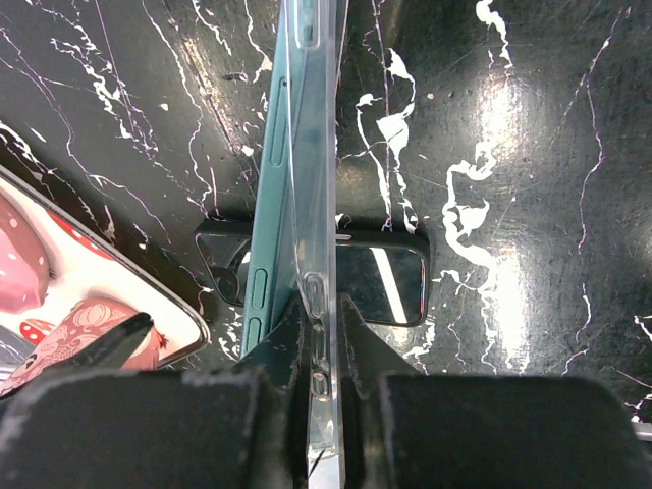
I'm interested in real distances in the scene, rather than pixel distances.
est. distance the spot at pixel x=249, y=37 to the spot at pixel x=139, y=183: 12.9 centimeters
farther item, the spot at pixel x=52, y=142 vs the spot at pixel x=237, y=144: the spot at pixel x=52, y=142
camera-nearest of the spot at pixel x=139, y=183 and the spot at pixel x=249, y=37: the spot at pixel x=249, y=37
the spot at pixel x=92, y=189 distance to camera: 27.0 centimeters
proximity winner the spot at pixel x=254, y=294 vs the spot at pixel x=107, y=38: the spot at pixel x=254, y=294
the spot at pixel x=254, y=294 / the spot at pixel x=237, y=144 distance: 13.5 centimeters
